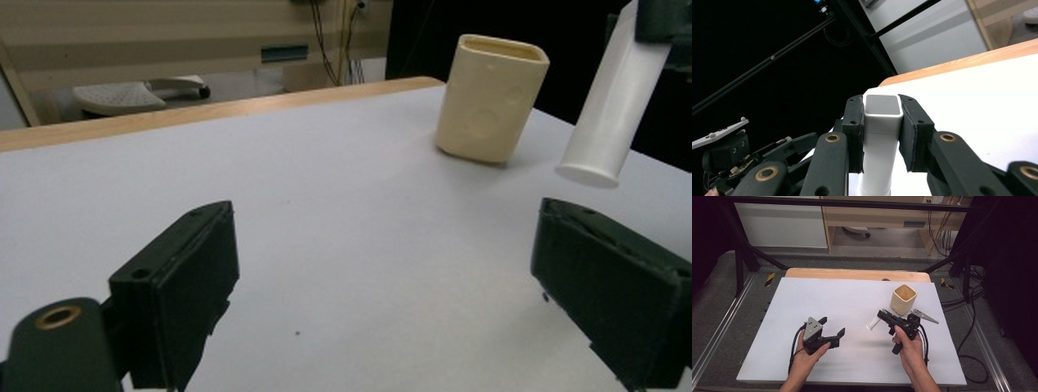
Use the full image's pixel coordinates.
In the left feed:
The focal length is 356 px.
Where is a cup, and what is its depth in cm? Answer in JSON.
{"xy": [490, 98], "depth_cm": 33.1}
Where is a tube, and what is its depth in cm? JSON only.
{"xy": [612, 106], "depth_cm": 15.9}
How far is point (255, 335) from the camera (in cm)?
19.6
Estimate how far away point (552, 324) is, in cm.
21.8
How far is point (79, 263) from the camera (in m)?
0.225
